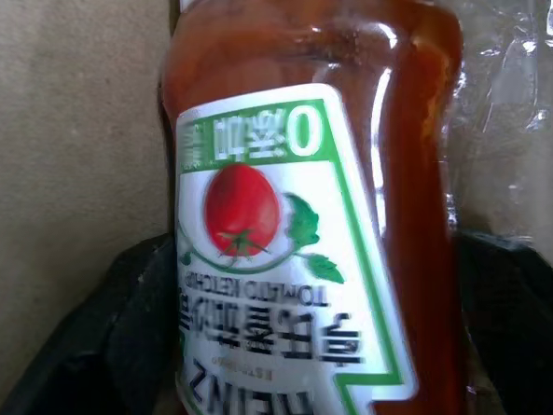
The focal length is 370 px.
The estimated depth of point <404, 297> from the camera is 0.07 metres.
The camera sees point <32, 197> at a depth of 0.08 metres.
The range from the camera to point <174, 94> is 0.08 metres.
